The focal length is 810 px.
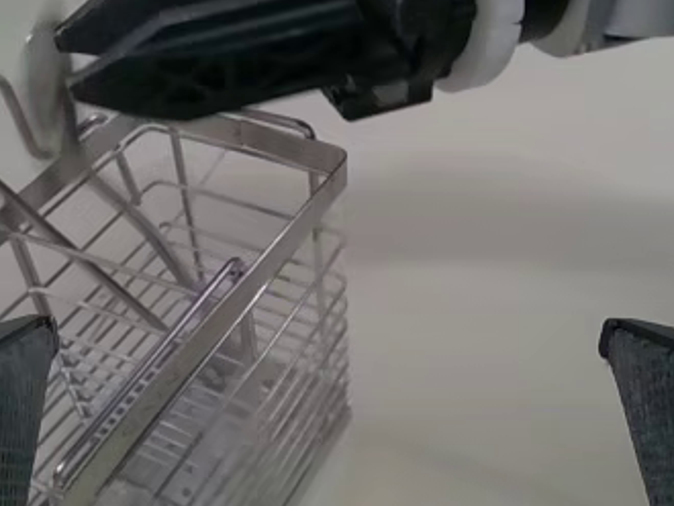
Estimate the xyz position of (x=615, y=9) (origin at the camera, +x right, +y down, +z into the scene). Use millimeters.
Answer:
(75, -66, 230)

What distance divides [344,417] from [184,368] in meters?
0.158

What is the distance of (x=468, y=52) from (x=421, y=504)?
0.169m

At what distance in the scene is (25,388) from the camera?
0.285 feet

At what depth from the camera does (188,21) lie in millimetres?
183

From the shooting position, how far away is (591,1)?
22.3 centimetres

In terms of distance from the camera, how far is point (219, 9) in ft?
0.610

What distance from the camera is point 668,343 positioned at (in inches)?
3.64

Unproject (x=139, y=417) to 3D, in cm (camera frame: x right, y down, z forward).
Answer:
(-4.3, 3.6, 17.3)

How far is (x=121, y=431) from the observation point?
16.9 cm

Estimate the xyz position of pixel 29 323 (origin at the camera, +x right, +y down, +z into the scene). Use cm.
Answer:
(-3.6, 0.8, 9.2)

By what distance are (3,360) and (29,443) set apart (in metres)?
0.013

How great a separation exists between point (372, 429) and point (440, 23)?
7.30 inches

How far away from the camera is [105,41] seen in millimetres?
212

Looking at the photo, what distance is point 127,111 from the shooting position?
19.7 cm

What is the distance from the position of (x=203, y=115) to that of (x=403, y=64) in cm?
5.0

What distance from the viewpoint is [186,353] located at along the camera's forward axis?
185mm
